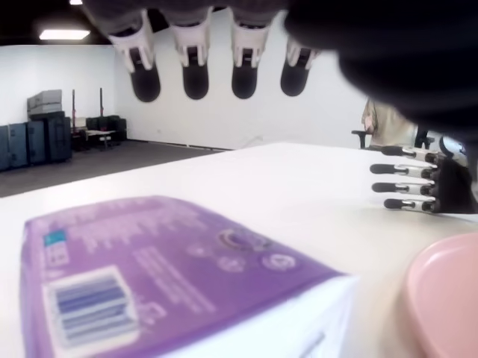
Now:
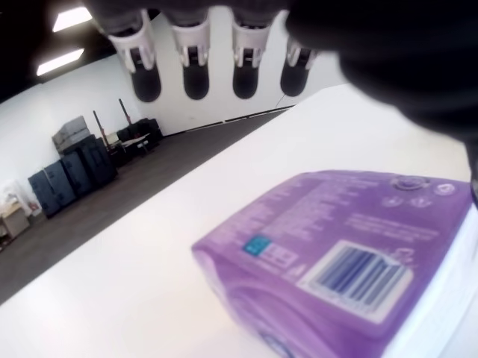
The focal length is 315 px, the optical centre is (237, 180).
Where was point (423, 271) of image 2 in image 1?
[149, 342]
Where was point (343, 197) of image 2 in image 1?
[160, 227]
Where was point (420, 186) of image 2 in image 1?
[250, 247]
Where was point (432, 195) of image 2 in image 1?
[255, 263]
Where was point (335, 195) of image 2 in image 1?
[155, 223]
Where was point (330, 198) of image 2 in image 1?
[149, 223]
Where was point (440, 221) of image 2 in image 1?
[233, 296]
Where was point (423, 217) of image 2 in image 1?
[217, 282]
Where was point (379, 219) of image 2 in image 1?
[166, 262]
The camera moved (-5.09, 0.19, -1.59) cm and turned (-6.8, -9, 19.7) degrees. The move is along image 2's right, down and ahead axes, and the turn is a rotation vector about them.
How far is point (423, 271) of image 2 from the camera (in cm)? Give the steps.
In image 1: (149, 342)
Lens distortion: too large to triangulate
Depth ≈ 7.3 cm
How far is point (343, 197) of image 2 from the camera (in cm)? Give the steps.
In image 1: (160, 227)
Lens distortion: too large to triangulate
Depth ≈ 12.9 cm
